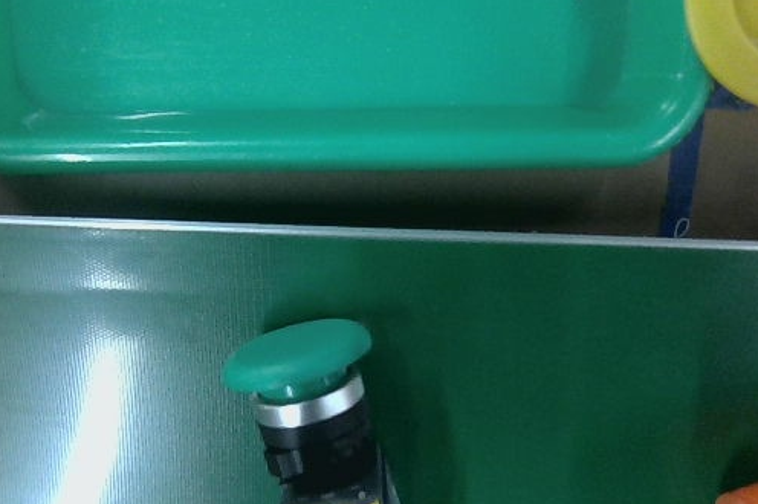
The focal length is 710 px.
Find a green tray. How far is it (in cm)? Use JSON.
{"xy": [45, 77], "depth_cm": 24.4}
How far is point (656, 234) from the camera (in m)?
0.255
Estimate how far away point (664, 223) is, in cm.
25.4
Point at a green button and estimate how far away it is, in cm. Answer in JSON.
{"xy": [295, 362], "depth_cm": 17.5}
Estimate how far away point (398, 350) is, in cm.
19.8
